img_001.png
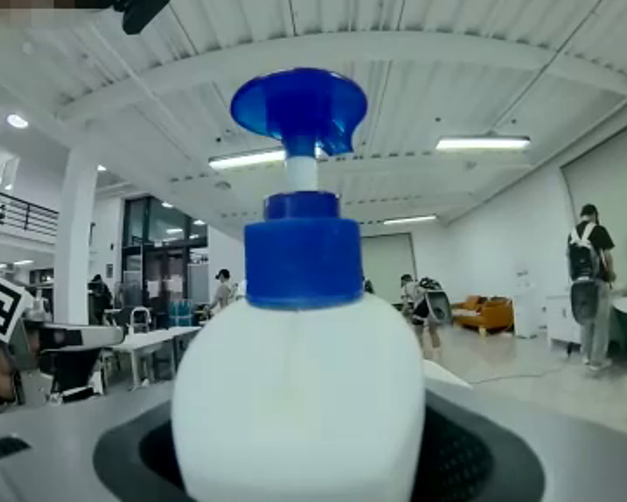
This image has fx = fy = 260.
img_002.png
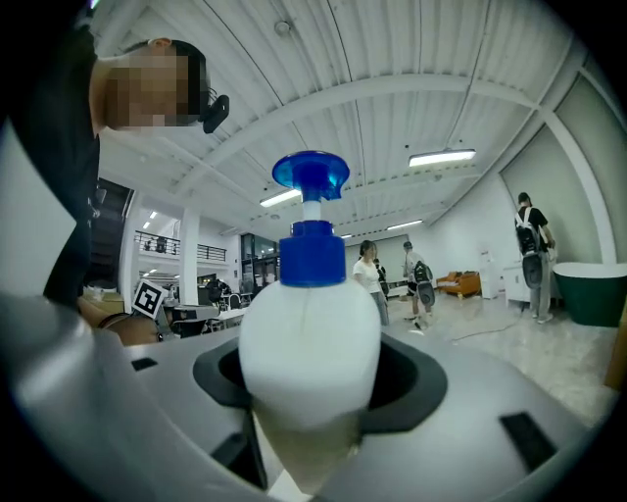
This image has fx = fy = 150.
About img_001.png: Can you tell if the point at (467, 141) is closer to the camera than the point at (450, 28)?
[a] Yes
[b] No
[b]
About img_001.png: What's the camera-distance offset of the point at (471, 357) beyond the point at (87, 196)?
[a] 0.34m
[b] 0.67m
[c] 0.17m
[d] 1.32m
[d]
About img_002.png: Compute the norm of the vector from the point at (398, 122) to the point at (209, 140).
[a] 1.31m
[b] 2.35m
[b]
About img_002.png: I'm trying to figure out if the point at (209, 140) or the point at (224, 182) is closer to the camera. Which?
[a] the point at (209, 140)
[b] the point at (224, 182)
[a]
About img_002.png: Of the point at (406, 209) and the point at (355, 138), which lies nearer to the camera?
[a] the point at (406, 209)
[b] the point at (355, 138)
[b]
